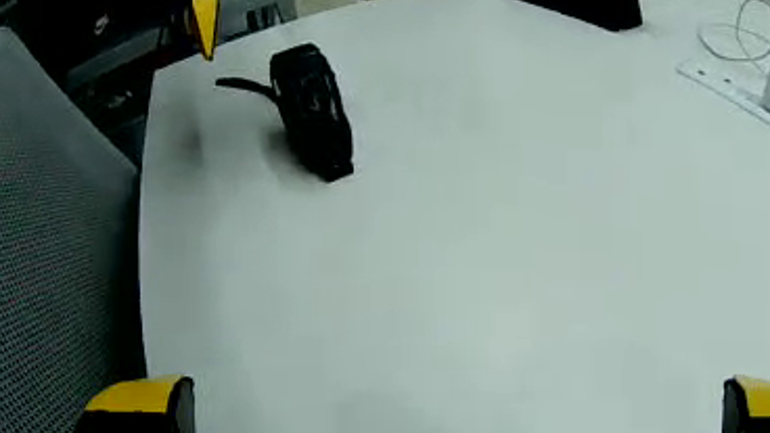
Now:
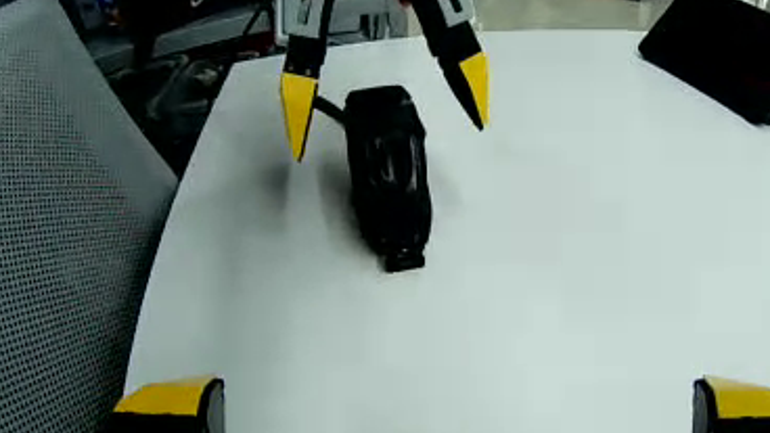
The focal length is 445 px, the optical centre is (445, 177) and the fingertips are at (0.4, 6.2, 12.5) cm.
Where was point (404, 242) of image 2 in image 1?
[334, 158]
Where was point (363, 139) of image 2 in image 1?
[292, 87]
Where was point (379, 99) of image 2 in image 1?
[293, 55]
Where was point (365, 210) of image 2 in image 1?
[301, 141]
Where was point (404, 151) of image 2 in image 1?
[322, 86]
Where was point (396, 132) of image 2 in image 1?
[313, 74]
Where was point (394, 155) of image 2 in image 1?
[316, 91]
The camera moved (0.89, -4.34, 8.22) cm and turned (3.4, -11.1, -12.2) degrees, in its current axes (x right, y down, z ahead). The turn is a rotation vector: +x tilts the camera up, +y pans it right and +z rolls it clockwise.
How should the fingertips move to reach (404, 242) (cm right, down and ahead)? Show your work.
Match in image 1: (334, 158)
Lens distortion: small
Corrected for the turn = (334, 158) rotated by (-3.4, 11.1, 12.2) degrees = (425, 171)
Disparity in y = 171 − 242 = -71 px
Pixels from centre = 171 − 177 = -6 px
Depth = (focal length × move down − pixels from centre × move ahead) / disparity = (445 × (-4.34) − (-6) × 8.22) / (-71) = (-1931.3 − (-49.32)) / (-71) = -1881.98 / (-71) = 26.5 cm
Right of the camera = (x − centre x) × depth / focal length = (404 − 445) × 26.5 / 445 = -2.4 cm
Down from the camera = (y − centre y) × depth / focal length = (242 − 177) × 26.5 / 445 = 3.9 cm
From the fingertips = (right, down, depth) − fingertips = (-2.4, 3.9, 26.5) − (0.4, 6.2, 12.5) = (-2.8, -2.3, 14.0) cm
Between the fingers? no
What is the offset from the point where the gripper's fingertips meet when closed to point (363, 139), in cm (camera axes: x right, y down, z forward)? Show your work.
Match in image 1: (292, 87)
Lens distortion: too large to triangulate
Estimated depth ≈ 25.0 cm
Right of the camera = (x − centre x) × depth / focal length = (363 − 445) × 25.0 / 445 = -4.6 cm
Down from the camera = (y − centre y) × depth / focal length = (139 − 177) × 25.0 / 445 = -2.1 cm
From the fingertips = (right, down, depth) − fingertips = (-4.6, -2.1, 25.0) − (0.4, 6.2, 12.5) = (-5.0, -8.3, 12.5) cm
Between the fingers? no
